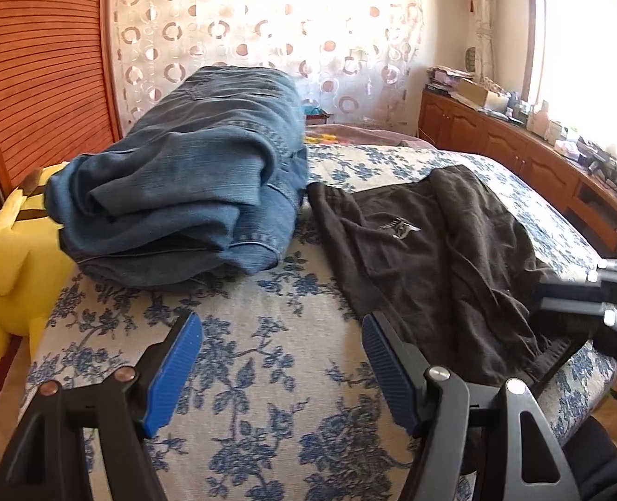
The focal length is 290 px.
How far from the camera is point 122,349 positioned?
5.87 inches

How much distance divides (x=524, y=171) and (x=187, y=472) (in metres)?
1.728

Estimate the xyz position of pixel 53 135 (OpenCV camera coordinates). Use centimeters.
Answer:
(-72.4, -33.0, 52.3)

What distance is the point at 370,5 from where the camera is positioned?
4.691 feet

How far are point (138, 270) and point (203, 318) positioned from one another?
2.12 inches

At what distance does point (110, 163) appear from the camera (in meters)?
0.144

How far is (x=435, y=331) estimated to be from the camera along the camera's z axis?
170 millimetres

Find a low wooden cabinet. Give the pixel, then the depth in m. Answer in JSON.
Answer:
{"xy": [518, 151], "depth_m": 1.194}

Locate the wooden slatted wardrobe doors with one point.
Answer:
(44, 73)

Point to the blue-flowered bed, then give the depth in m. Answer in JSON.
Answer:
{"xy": [267, 351], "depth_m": 0.166}

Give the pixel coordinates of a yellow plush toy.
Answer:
(16, 258)

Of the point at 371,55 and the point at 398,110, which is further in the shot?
the point at 398,110

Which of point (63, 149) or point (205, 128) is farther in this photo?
point (63, 149)

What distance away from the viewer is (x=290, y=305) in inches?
7.70

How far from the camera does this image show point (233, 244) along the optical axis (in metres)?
0.167

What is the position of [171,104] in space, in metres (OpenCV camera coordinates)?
(-0.134, -0.145, 0.233)

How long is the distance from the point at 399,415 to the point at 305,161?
10.91 inches

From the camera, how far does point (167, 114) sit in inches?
8.69

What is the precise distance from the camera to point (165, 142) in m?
0.145

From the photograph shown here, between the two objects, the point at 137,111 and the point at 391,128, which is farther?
the point at 391,128

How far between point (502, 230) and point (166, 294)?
30.6cm
